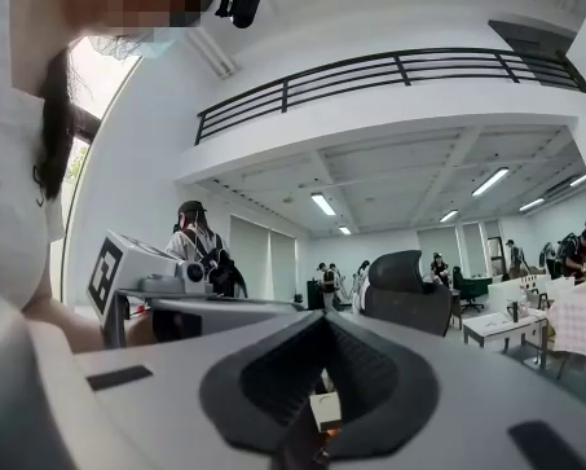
1. What's the camera depth reading for pixel [289, 101]? Measure in feet.
About 7.1 feet from the camera.
2. At what distance from the camera does pixel [170, 232] appear? Measure in feet.
Close to 8.1 feet.
3. Give me the depth of pixel [382, 192]. Measure in feet.
Around 11.4 feet.
